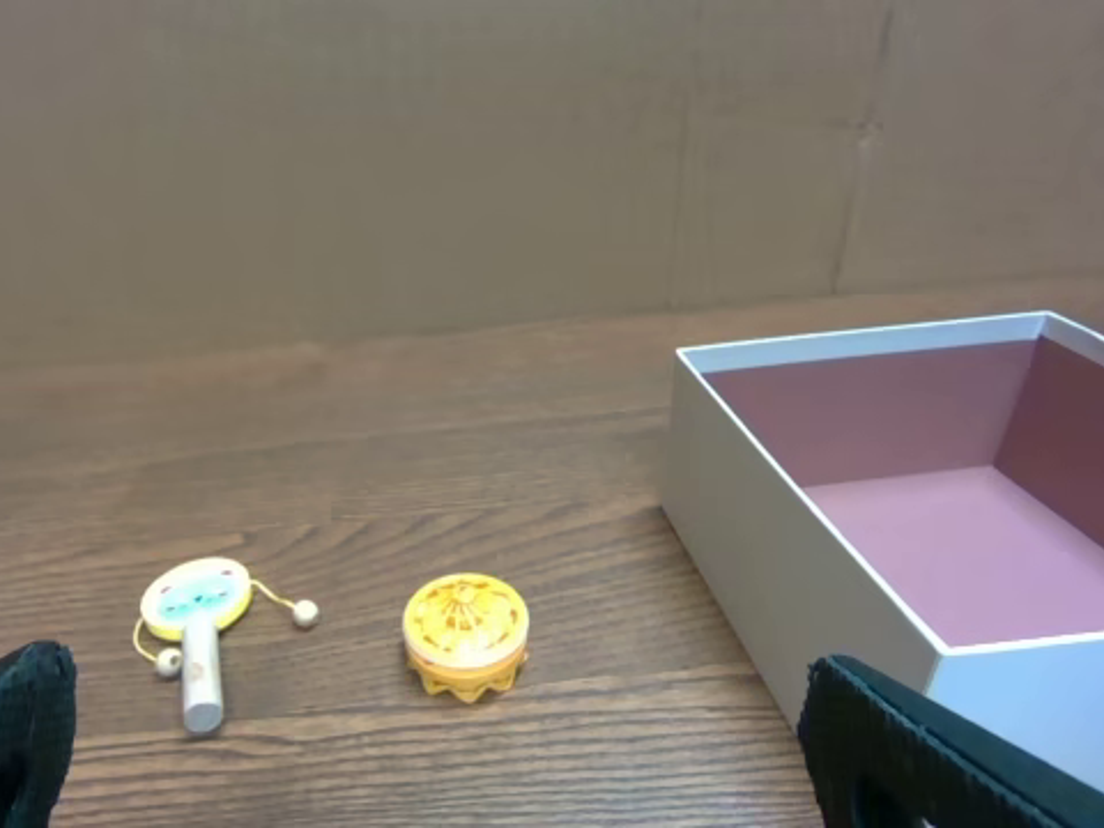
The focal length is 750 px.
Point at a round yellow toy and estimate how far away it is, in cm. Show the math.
Location: (465, 622)
Opposite edges: (465, 573), (465, 700)
Apparent span = 700 - 573 = 127 px
Physical span ≈ 5.3 cm
Distance = focal length · physical span / apparent span = 750 · 5.3 / 127 = 31.3 cm
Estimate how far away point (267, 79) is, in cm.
51.9
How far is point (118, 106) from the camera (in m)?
0.52
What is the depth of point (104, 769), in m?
0.28
